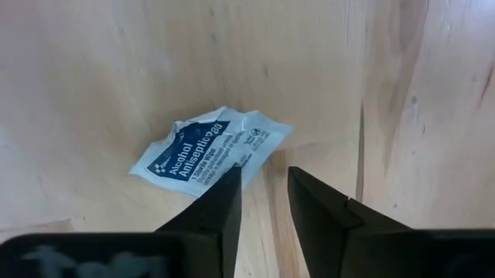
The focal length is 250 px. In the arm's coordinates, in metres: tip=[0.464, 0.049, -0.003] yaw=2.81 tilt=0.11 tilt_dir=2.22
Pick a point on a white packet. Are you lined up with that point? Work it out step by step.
White packet: at (227, 138)
Spot straight below the gripper: (269, 174)
Offset right in the picture ≈ -0.019 m
Offset up in the picture ≈ 0.020 m
Picture right, in the arm's axes = (cos(yaw), sin(yaw)) = (cos(2.81), sin(2.81)) = (-0.946, 0.326)
Picture up, in the arm's axes = (-sin(yaw), cos(yaw)) = (-0.326, -0.946)
Move = offset right × picture right + offset up × picture up = -0.019 × (-0.946, 0.326) + 0.020 × (-0.326, -0.946) = (0.011, -0.025) m
Target = tip + move = (0.464, 0.049) + (0.011, -0.025) = (0.475, 0.024) m
Length of the move = √(0.011² + (-0.025)²) = 0.027 m
Lined up (within 0.02 m)? 0.027 ≥ 0.02, so no
